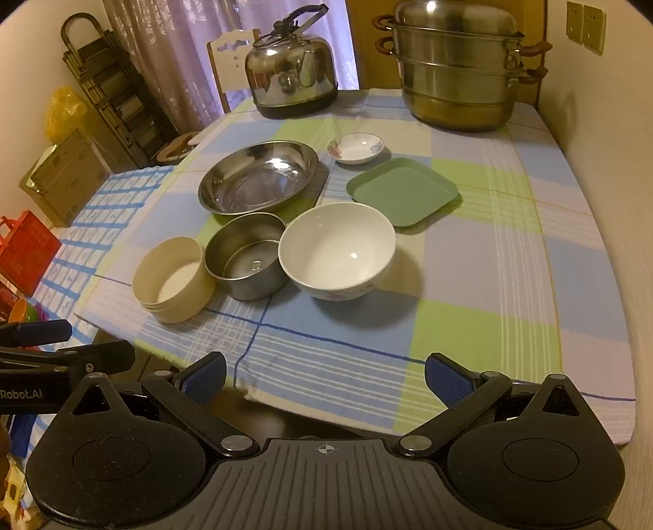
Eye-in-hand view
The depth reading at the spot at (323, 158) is 20.9 inches.
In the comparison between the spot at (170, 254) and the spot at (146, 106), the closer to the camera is the spot at (170, 254).
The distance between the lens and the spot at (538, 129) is 19.8 inches.
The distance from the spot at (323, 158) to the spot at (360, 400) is 16.8 inches.
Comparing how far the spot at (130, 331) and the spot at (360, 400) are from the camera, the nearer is the spot at (360, 400).
